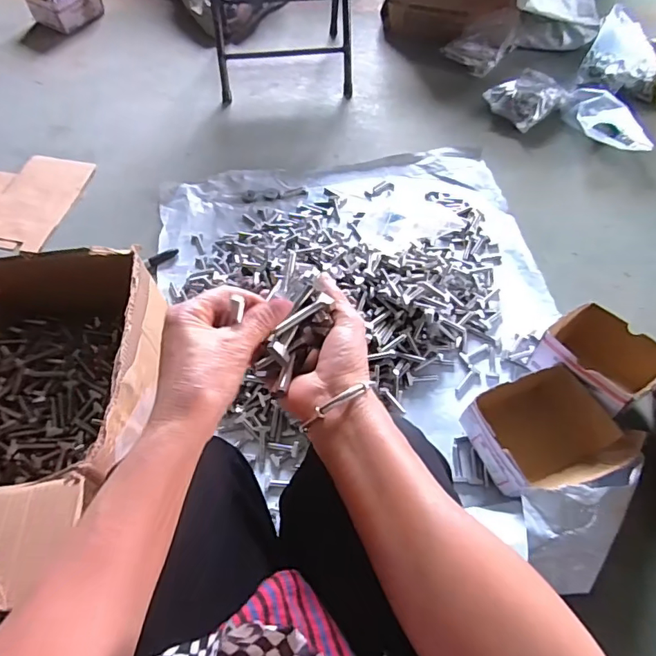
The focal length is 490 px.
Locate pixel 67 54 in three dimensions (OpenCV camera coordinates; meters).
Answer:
(-0.743, -0.783, 1.369)

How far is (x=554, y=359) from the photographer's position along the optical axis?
72.2 cm

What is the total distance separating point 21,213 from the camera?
1.011 m

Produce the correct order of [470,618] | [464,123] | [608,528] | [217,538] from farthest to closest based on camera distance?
[464,123] > [608,528] > [217,538] > [470,618]

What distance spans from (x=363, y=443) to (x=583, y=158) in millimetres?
1019

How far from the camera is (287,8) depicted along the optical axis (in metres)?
1.416

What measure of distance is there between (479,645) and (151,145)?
3.799ft

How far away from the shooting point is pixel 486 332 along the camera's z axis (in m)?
0.835

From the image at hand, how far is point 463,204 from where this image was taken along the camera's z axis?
0.986 m

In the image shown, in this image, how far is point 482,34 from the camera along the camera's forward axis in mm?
1254

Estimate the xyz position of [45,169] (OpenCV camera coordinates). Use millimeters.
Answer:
(-614, -347, 1058)

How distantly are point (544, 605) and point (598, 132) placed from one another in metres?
1.094

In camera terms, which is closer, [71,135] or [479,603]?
[479,603]

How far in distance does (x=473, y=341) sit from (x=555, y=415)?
6.85 inches

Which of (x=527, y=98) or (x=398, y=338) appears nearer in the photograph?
(x=398, y=338)

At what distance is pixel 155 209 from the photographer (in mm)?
1007

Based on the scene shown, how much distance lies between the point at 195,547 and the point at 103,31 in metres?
1.616

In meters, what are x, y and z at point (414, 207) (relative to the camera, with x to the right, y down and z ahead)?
(0.177, -0.249, 0.984)

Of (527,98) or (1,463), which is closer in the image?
(1,463)

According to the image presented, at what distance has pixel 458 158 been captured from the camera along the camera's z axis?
1.061 meters

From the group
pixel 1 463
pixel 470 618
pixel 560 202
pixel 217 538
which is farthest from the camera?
pixel 560 202

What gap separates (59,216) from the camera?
100.6 centimetres

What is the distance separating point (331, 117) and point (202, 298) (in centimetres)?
96.6
